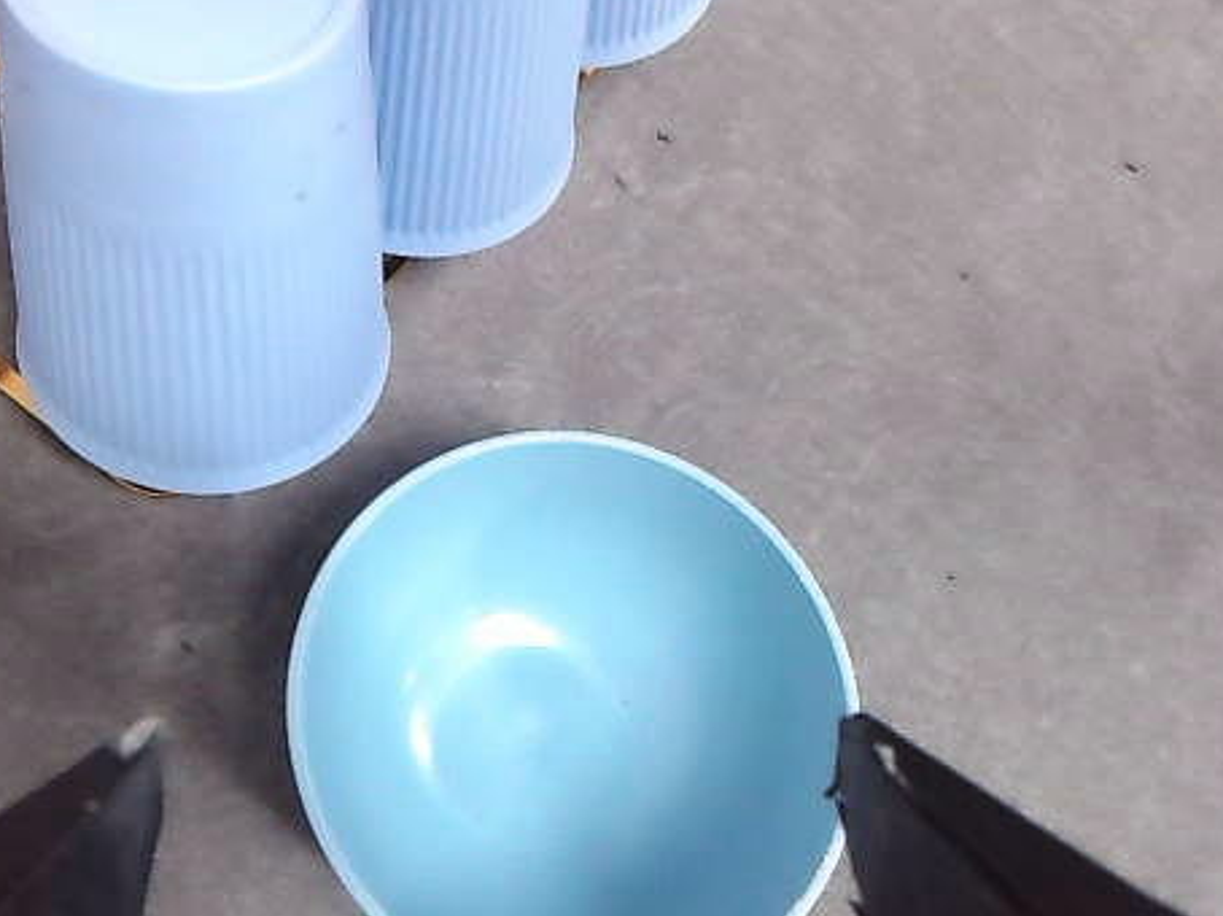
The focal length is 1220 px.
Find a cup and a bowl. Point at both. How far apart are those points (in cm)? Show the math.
Cup: pixel (187, 92), depth ~ 18.6 cm
Bowl: pixel (569, 699), depth ~ 30.5 cm
Difference across the image ~ 13.2 cm
Depth difference = 30.5 - 18.6 = 11.9 cm
Total distance = sqrt(difference across the image**2 + depth difference**2) = sqrt(13.2**2 + 11.9**2) = 17.8 cm
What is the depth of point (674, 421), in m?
0.353
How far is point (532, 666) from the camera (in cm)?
30.7
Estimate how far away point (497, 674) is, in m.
0.305
